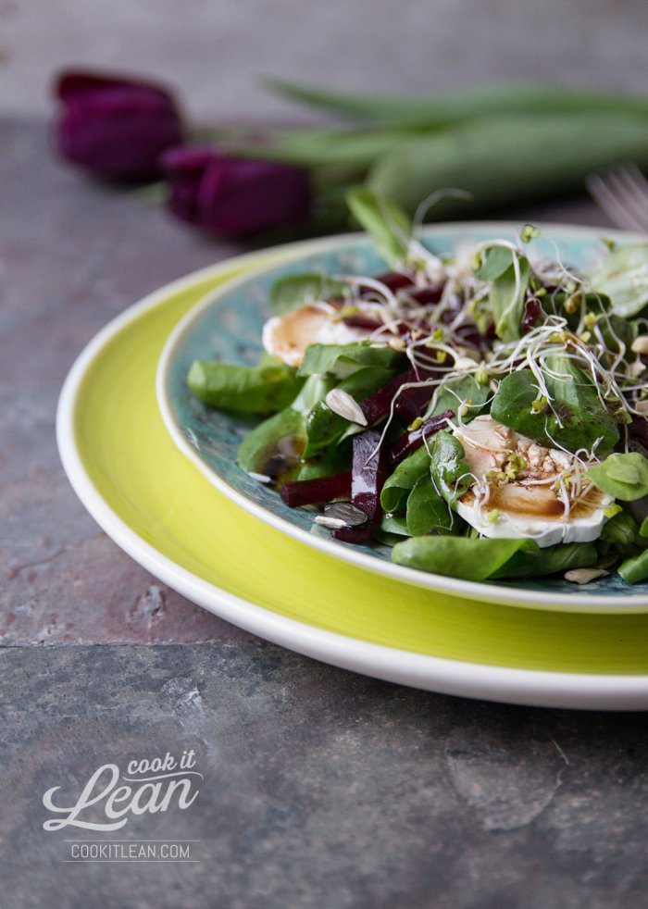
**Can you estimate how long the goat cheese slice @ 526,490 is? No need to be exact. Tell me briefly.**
The real-world length of the goat cheese slice @ 526,490 comes to approximately 5 cm.

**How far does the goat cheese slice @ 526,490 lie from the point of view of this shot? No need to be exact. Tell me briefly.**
The range from the camera to the goat cheese slice @ 526,490 is 43 cm.

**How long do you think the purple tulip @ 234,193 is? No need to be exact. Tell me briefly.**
Measured along its longest side, the purple tulip @ 234,193 is about 7 cm.

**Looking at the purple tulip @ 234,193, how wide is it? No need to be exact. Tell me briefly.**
The width of the purple tulip @ 234,193 is 4 cm.

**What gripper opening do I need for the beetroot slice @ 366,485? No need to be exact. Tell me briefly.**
The beetroot slice @ 366,485 is roughly 1 cm across.

